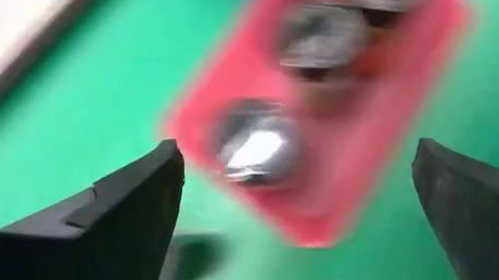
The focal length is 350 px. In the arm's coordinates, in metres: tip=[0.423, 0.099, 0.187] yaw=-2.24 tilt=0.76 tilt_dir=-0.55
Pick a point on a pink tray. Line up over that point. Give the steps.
Pink tray: pixel (311, 207)
Where the gripper would land: (304, 211)
Offset right in the picture ~ 0.005 m
Offset up in the picture ~ 0.002 m
Picture right, in the arm's axes = (cos(yaw), sin(yaw)) = (cos(-2.24), sin(-2.24)) = (-0.620, -0.784)
Picture up, in the arm's axes = (-sin(yaw), cos(yaw)) = (0.784, -0.620)
Move = offset right * picture right + offset up * picture up = 0.005 * (-0.620, -0.784) + 0.002 * (0.784, -0.620) = (-0.002, -0.005) m
Target = tip + move = (0.423, 0.099) + (-0.002, -0.005) = (0.421, 0.094) m
Length of the move = sqrt((-0.002)**2 + (-0.005)**2) = 0.005 m
Lined up to begin with (within 0.02 m)? 0.005 < 0.02, so yes
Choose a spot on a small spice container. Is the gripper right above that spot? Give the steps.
Small spice container: pixel (321, 45)
Where the gripper would land: (304, 211)
Offset right in the picture ~ 0.013 m
Offset up in the picture ~ 0.072 m
Picture right, in the arm's axes = (cos(yaw), sin(yaw)) = (cos(-2.24), sin(-2.24)) = (-0.620, -0.784)
Picture up, in the arm's axes = (-sin(yaw), cos(yaw)) = (0.784, -0.620)
Move = offset right * picture right + offset up * picture up = 0.013 * (-0.620, -0.784) + 0.072 * (0.784, -0.620) = (0.048, -0.055) m
Target = tip + move = (0.423, 0.099) + (0.048, -0.055) = (0.471, 0.044) m
Length of the move = sqrt(0.048**2 + (-0.055)**2) = 0.073 m
Lined up (within 0.02 m)? 0.073 >= 0.02, so no
